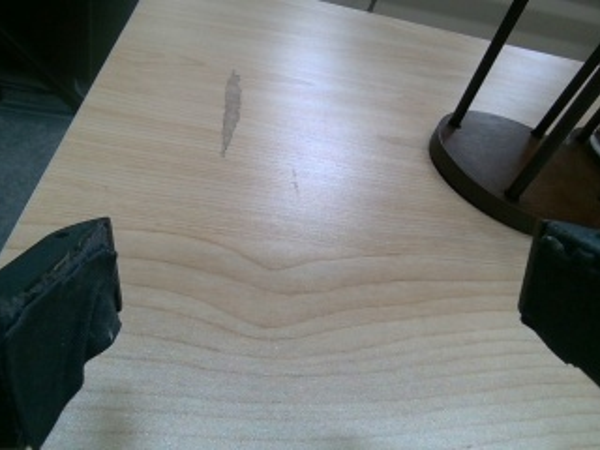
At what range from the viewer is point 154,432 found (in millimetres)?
105

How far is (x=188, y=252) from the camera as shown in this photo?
150 millimetres

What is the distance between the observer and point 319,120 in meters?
0.244

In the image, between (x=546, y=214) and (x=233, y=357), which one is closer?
(x=233, y=357)

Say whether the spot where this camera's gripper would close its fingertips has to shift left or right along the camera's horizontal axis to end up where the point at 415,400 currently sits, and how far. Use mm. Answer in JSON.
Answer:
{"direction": "right", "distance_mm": 33}

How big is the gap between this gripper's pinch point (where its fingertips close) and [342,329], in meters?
0.043

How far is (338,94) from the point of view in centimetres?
27.5

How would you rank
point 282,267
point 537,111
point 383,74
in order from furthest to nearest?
point 537,111 > point 383,74 > point 282,267

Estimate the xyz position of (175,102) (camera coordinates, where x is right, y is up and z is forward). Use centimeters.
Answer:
(-6.8, 6.7, 21.9)

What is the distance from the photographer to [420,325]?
15.4cm

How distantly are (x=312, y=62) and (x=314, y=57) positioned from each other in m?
0.011

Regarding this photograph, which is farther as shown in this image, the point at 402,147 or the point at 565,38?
the point at 565,38

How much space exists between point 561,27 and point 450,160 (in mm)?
1766

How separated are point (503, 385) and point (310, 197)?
4.16 inches

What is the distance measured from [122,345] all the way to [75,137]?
0.357 ft

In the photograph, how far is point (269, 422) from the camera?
0.377 feet

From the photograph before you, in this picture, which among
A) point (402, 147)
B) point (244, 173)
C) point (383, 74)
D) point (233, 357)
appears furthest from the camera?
point (383, 74)

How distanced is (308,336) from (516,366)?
79 millimetres

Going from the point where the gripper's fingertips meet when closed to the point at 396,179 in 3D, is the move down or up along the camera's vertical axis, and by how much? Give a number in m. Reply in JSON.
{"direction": "up", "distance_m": 0.032}

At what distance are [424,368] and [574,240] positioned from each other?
7.8 centimetres

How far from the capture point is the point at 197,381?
0.117 m

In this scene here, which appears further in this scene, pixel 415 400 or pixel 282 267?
pixel 282 267

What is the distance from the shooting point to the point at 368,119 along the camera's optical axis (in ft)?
0.855

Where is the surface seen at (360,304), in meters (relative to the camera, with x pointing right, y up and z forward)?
(0.023, -0.030, 0.154)

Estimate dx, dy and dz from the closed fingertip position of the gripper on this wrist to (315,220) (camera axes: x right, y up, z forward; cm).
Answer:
(0.4, 1.0, 6.6)

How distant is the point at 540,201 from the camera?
218mm

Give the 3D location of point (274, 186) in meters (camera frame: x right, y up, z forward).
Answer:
(-0.012, 0.018, 0.190)
